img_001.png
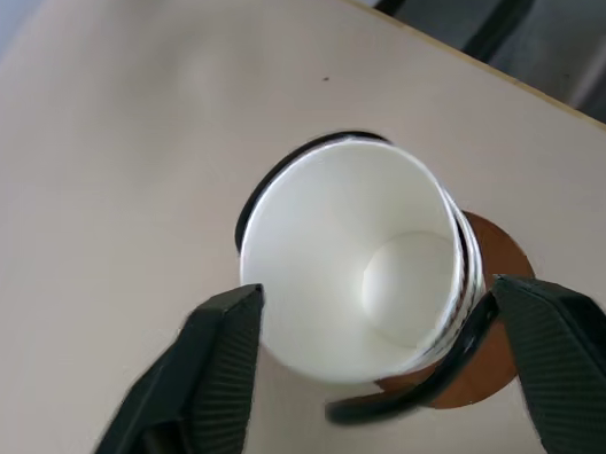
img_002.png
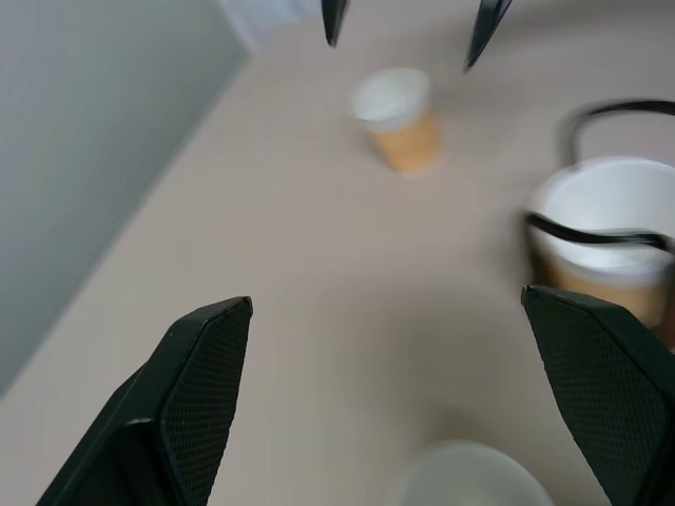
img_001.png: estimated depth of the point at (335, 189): 17.6cm
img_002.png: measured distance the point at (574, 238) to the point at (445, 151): 24.0cm
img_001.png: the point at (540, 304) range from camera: 8.0cm
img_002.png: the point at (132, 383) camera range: 6.7cm
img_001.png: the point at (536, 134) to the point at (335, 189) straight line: 12.8cm
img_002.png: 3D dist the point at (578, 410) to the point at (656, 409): 2.2cm
